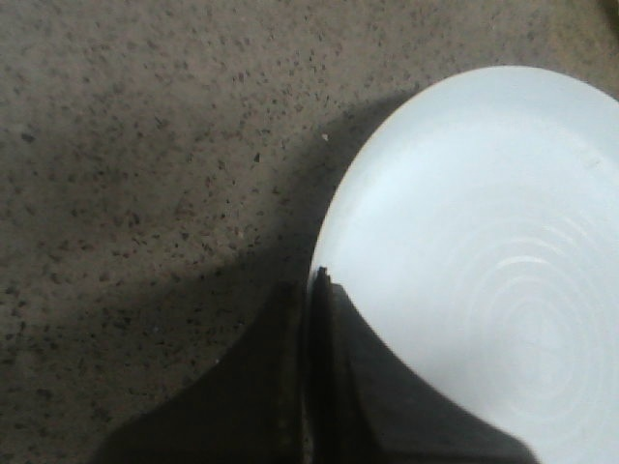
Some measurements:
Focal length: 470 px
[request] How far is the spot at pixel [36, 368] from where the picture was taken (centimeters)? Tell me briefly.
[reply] Estimated at 12.4 cm.
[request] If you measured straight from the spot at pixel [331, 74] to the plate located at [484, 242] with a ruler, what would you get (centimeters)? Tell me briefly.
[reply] They're about 8.6 cm apart.
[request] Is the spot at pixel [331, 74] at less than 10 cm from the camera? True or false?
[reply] False
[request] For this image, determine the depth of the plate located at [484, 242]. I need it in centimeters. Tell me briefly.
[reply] The camera is 17.3 cm from the plate located at [484, 242].
